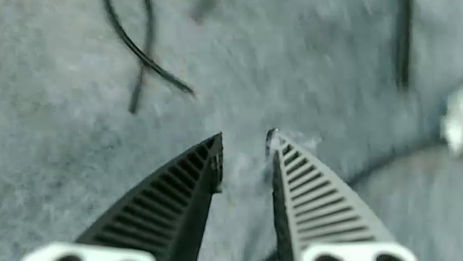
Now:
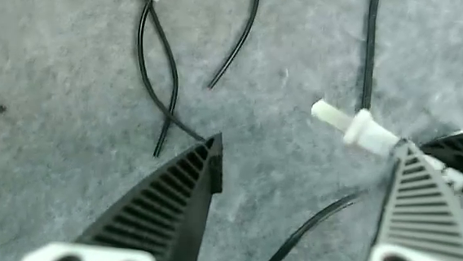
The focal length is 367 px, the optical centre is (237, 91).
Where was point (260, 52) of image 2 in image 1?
out of view
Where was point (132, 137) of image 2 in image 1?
[100, 89]
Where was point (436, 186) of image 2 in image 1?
on the gripper
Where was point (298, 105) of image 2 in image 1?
[313, 39]
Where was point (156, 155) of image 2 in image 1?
[133, 112]
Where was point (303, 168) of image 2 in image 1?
[321, 120]
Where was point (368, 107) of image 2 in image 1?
[409, 36]
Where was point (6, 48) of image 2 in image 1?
out of view
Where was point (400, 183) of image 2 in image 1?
on the gripper
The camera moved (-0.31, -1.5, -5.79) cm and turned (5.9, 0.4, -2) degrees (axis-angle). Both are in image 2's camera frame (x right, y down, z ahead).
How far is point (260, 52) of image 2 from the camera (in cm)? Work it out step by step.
Match in image 1: out of view, so can't triangulate
Estimated depth ≈ 25.4 cm
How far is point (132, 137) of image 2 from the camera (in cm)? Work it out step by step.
Match in image 1: (100, 89)
Lens distortion: small
Without the rotation = (100, 89) rotated by (-5.9, -0.4, 2) degrees = (96, 122)
Disparity in x = 96 - 132 = -36 px
Pixels from centre = 96 - 237 = -141 px
Depth = (focal length × move right - pixels from centre × move ahead) / disparity = (367 × (-0.31) - (-141) × (-5.79)) / (-36) = (-113.77 - 816.39) / (-36) = -930.16 / (-36) = 25.8 cm
